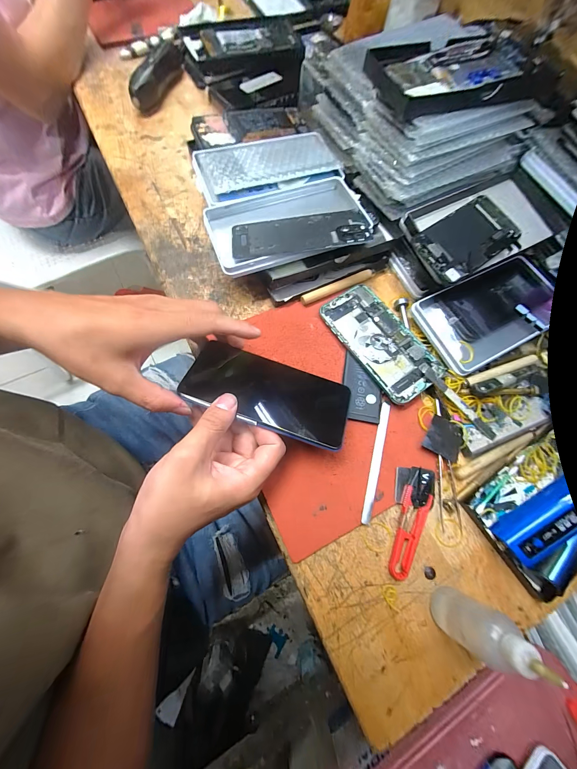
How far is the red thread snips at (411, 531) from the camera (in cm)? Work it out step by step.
Opposite edges: (423, 468), (402, 581)
Physical size across the line of sight ~ 11.2 cm
Apparent size = sqrt((423 - 402)**2 + (581 - 468)**2) = 115 px
Focal length ~ 280 px
Depth = focal length * physical size / apparent size = 280 * 11.2 / 115 = 27.3 cm
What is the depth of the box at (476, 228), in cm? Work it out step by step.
Opposite edges: (414, 255), (543, 194)
Physical size across the line of sight ~ 17.5 cm
Apparent size = sqrt((543 - 414)**2 + (255 - 194)**2) = 143 px
Depth = focal length * physical size / apparent size = 280 * 17.5 / 143 = 34.3 cm
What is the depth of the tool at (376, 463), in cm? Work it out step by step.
Opposite edges: (387, 402), (364, 525)
Physical size across the line of sight ~ 13.1 cm
Apparent size = sqrt((387 - 364)**2 + (525 - 402)**2) = 125 px
Depth = focal length * physical size / apparent size = 280 * 13.1 / 125 = 29.3 cm
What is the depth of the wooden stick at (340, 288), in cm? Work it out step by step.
Opposite edges: (300, 302), (373, 272)
Physical size across the line of sight ~ 9.9 cm
Apparent size = sqrt((373 - 300)**2 + (302 - 272)**2) = 79 px
Depth = focal length * physical size / apparent size = 280 * 9.9 / 79 = 35.1 cm
